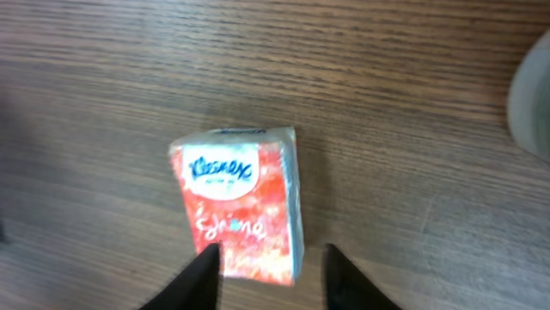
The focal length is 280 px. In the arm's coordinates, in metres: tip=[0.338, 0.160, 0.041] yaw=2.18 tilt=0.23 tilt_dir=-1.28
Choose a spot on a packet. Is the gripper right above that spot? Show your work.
Packet: at (234, 164)
Spot straight below the gripper: (285, 216)
Gap right in the image: about -0.021 m
Gap up in the image: about 0.022 m
Image right, in the arm's axes = (cos(yaw), sin(yaw)) = (cos(2.18), sin(2.18)) = (-0.572, 0.820)
Image up, in the arm's axes = (-sin(yaw), cos(yaw)) = (-0.820, -0.572)
Move = gap right * image right + gap up * image up = -0.021 * (-0.572, 0.820) + 0.022 * (-0.820, -0.572) = (-0.006, -0.030) m
New position = tip + move = (0.338, 0.160) + (-0.006, -0.030) = (0.332, 0.130) m
Length of the move = sqrt((-0.006)^2 + (-0.030)^2) = 0.031 m
Lined up (within 0.02 m)? 0.031 >= 0.02, so no
